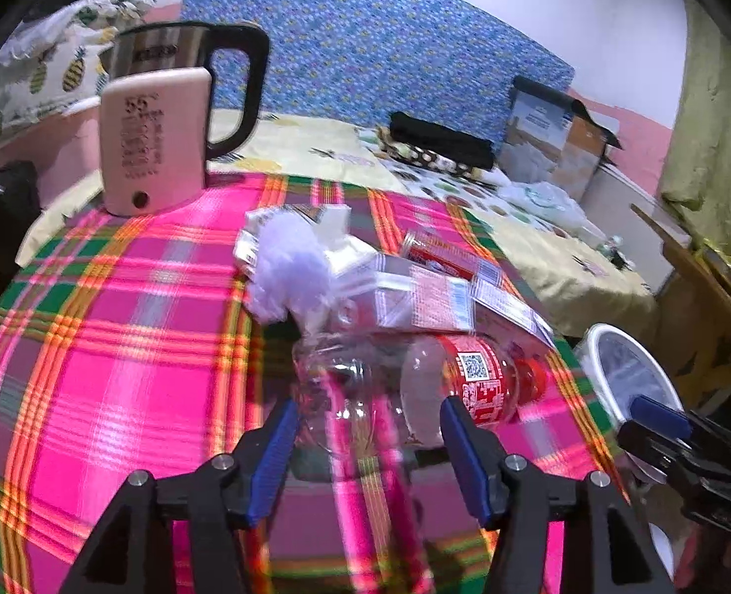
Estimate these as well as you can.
Point <292, 542> is at a depth of 4.0 inches.
The estimated depth of point <453, 190> from the camera is 34.4 inches.
Point <277, 545> and point <292, 542> are 0.3 inches apart.
From the viewpoint, point <378, 130> is farther than point <581, 294> by approximately 19.1 inches.
